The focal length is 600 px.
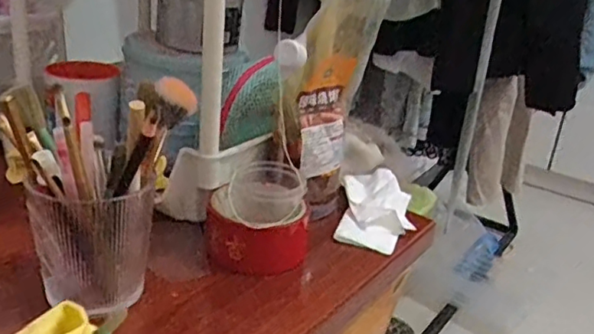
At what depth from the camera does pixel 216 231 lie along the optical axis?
1.648 feet

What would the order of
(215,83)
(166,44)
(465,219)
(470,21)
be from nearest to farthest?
(215,83), (166,44), (470,21), (465,219)

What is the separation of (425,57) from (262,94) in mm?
742

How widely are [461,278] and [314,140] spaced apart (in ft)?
4.655

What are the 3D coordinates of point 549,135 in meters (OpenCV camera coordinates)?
(1.121, -0.141, 2.645)

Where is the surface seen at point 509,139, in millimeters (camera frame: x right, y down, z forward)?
(539, -69, 1510)

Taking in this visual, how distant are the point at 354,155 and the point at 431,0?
0.323 m

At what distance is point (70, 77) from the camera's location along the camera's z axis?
63.5 centimetres

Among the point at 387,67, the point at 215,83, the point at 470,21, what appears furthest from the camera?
the point at 387,67

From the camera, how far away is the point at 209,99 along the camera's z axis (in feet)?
1.639

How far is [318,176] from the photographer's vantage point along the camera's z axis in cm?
57.8

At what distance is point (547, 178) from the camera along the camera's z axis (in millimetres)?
2638

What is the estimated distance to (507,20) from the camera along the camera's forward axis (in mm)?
1600

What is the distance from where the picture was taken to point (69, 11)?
0.854m

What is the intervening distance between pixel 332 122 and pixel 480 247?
150.2 cm

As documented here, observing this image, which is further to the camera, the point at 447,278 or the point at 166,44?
the point at 447,278

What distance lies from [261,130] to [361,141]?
1.962 feet

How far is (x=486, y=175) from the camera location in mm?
1601

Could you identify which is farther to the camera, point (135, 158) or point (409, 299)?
point (409, 299)

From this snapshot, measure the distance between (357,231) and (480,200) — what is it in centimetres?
113.0

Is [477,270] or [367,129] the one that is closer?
[367,129]

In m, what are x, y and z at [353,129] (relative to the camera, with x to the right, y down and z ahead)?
(0.108, -0.071, 1.138)

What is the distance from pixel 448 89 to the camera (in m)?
1.287
